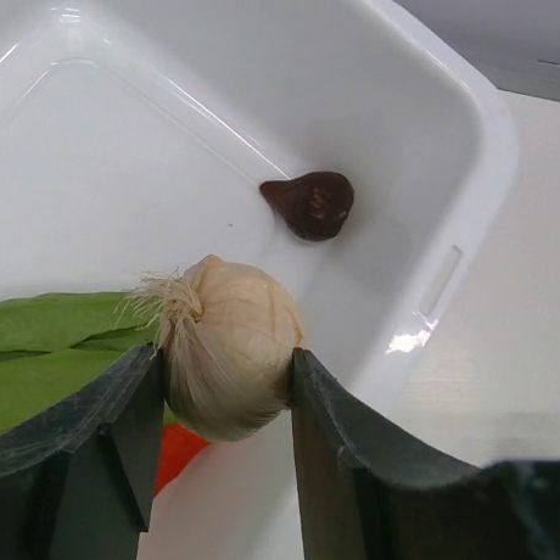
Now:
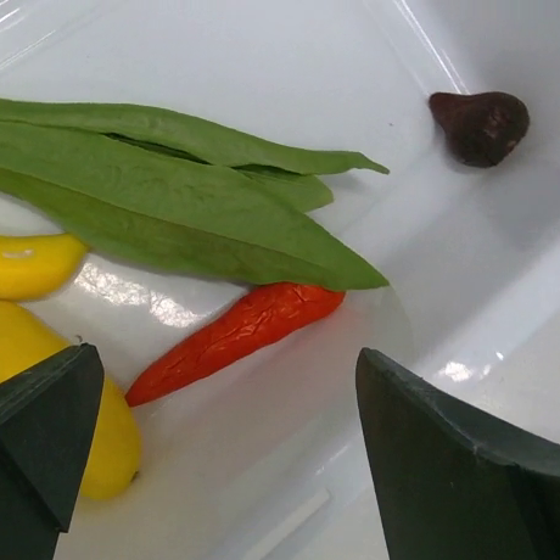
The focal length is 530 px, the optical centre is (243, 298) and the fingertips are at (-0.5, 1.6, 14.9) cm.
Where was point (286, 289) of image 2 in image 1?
[168, 431]
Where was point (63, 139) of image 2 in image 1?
out of view
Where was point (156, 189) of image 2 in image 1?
[5, 391]
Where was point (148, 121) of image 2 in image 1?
out of view
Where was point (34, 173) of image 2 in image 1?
out of view
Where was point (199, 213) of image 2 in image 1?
[53, 396]
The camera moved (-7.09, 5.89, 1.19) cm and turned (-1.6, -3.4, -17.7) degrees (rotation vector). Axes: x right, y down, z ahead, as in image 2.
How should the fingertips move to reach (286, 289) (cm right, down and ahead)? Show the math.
Same point in image 1: (168, 431)
Lens distortion: small
With the camera's turn undone = (168, 431) rotated by (1.6, 3.4, 17.7) degrees = (166, 391)
Shift in x = 166 - 286 = -120 px
Pixels from centre = 166 - 243 = -77 px
Depth = (focal length * move right - pixels from centre * move ahead) / shift = (530 * (-7.09) - (-77) * 1.19) / (-120) = (-3757.7 - (-91.63)) / (-120) = -3666.07 / (-120) = 30.6 cm
Right of the camera = (x - centre x) * depth / focal length = (286 - 243) * 30.6 / 530 = 2.5 cm
Down from the camera = (y - centre y) * depth / focal length = (289 - 298) * 30.6 / 530 = -0.5 cm
Offset = (right, down, depth) - fingertips = (2.5, -0.5, 30.6) - (-0.5, 1.6, 14.9) = (3.0, -2.1, 15.7) cm
Between the fingers? no
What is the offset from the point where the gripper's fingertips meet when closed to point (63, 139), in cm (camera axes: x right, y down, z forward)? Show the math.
Same point in image 1: out of view, so can't triangulate
Depth ≈ 26.6 cm
Right of the camera = (x - centre x) * depth / focal length = (63 - 243) * 26.6 / 530 = -9.0 cm
Down from the camera = (y - centre y) * depth / focal length = (139 - 298) * 26.6 / 530 = -8.0 cm
Offset = (right, down, depth) - fingertips = (-9.0, -8.0, 26.6) - (-0.5, 1.6, 14.9) = (-8.5, -9.6, 11.7) cm
Between the fingers? no
